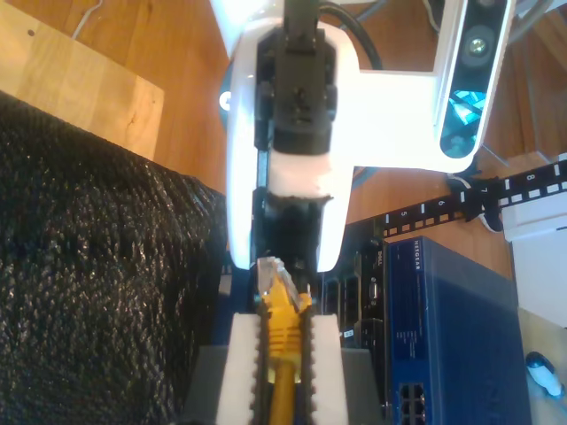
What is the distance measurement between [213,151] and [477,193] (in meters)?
1.456

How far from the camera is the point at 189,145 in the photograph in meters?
1.817

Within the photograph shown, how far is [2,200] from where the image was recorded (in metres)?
0.466

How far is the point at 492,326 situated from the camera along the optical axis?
611mm

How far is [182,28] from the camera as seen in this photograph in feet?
6.269

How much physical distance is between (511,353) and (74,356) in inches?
18.80

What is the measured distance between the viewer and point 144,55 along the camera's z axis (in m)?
1.764

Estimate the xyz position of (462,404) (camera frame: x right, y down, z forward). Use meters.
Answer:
(0.166, 0.188, 0.526)

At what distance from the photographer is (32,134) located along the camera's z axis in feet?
1.619

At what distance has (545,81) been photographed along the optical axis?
3.621m

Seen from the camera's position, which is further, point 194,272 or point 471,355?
point 194,272

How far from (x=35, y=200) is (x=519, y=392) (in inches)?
22.15

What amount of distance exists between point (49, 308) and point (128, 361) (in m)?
0.094

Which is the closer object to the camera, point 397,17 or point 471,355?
point 471,355

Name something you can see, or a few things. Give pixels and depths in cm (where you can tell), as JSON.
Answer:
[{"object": "blue box", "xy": [452, 328], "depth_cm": 54.6}, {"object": "yellow cable", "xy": [282, 350]}, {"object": "black measuring strip", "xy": [496, 199], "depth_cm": 50.7}]

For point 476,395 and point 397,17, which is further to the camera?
point 397,17

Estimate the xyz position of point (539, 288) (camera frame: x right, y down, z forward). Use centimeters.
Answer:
(134.1, 41.8, 291.6)

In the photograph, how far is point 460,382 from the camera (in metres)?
0.532
